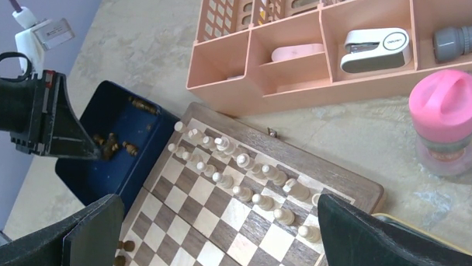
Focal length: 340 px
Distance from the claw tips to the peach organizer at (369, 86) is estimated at 10.6 inches.
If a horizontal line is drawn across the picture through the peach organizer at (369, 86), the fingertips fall below it.
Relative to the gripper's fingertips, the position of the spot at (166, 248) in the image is lower.
